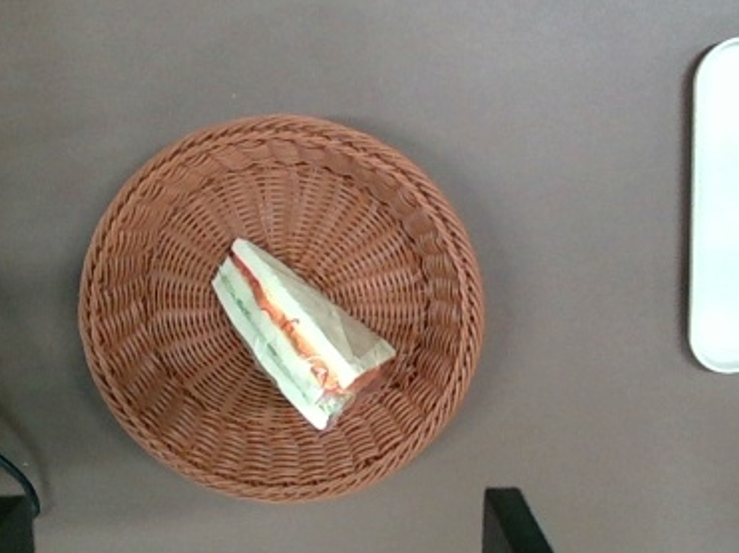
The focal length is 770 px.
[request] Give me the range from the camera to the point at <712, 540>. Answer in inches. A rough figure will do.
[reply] 27 inches
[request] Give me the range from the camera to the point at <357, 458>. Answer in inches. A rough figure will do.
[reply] 24 inches
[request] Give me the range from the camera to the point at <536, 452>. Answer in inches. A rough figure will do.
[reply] 26 inches
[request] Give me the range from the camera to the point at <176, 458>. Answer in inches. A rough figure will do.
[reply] 23 inches
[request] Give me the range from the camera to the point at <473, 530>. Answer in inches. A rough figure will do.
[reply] 27 inches
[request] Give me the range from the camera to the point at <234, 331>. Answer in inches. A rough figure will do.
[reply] 24 inches
